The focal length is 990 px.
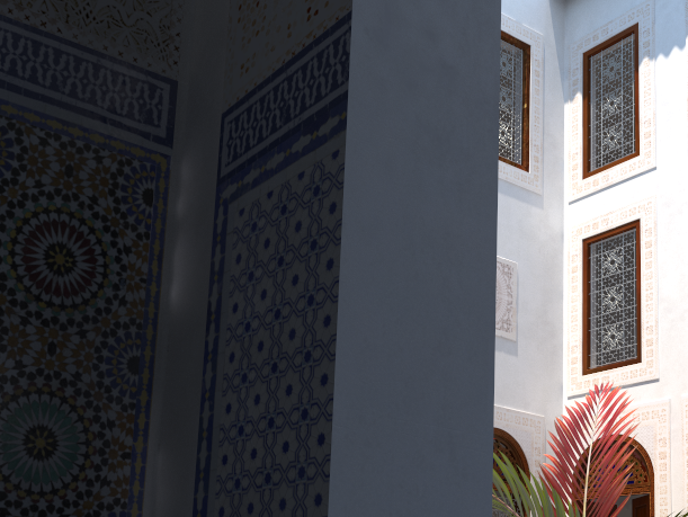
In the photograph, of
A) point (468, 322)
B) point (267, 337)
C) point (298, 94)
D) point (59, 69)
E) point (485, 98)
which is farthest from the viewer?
point (59, 69)

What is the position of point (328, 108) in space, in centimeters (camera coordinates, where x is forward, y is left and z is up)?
(105, 2, 15)

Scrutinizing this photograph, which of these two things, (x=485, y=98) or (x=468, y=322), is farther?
(x=485, y=98)

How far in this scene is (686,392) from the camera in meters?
6.04

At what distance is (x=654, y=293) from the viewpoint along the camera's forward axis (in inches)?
254

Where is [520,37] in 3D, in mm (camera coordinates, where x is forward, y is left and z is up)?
(7466, -1238, 1518)

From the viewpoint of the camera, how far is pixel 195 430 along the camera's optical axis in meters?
1.15

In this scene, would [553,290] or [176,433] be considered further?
[553,290]

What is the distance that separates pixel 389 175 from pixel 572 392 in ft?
20.6

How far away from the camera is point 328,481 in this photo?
0.89 m

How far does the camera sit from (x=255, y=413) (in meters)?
1.02

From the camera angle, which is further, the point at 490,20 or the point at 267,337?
the point at 267,337

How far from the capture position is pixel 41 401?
115cm

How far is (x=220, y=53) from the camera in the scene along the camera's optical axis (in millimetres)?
1339

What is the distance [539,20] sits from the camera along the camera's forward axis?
7.66 meters

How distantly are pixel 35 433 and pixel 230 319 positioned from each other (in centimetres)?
27

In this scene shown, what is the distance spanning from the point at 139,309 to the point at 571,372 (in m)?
5.87

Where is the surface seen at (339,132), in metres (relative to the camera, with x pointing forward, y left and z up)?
(1.02, 0.01, 0.12)

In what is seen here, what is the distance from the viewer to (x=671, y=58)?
690 centimetres

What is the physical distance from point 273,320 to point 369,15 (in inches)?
14.7

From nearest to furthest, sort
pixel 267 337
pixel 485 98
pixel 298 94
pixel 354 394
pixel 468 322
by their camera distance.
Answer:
pixel 354 394 → pixel 468 322 → pixel 485 98 → pixel 267 337 → pixel 298 94

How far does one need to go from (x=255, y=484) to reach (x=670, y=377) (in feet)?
18.4

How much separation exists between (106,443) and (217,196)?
0.33 meters
